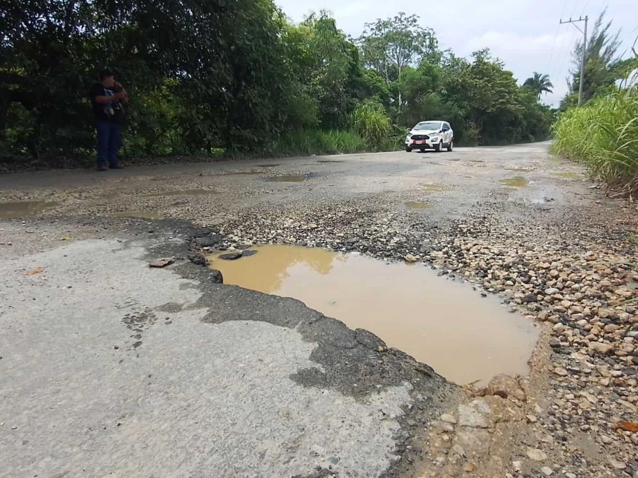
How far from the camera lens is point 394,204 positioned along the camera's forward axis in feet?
15.2

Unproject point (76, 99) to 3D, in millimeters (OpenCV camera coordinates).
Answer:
(-4463, -2570, 7797)

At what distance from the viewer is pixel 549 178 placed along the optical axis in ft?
22.9

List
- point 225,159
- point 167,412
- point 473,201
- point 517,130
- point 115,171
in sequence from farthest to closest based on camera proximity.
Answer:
point 517,130 > point 225,159 > point 115,171 > point 473,201 > point 167,412

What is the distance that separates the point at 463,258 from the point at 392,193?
2627mm

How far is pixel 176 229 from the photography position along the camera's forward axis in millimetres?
3452

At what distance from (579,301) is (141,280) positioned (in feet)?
7.49

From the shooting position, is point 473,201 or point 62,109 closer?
point 473,201

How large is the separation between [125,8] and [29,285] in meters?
8.11

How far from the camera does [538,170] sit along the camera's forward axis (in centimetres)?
833

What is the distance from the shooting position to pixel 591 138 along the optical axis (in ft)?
21.1

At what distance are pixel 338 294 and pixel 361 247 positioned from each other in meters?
0.82

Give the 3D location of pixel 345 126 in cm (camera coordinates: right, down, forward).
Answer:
(109, -459, 1734)

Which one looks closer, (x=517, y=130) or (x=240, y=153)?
(x=240, y=153)

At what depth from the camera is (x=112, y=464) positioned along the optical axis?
3.59ft

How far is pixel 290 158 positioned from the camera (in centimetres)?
1163

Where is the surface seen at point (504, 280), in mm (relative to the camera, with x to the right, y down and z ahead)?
(1085, 245, 2472)

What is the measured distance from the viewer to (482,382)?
1.57 metres

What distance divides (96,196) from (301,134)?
908 centimetres

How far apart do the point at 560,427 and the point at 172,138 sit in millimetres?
10054

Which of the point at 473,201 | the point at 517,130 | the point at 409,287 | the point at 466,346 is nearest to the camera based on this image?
the point at 466,346

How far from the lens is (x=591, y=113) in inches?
321

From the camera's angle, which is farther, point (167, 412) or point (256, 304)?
point (256, 304)
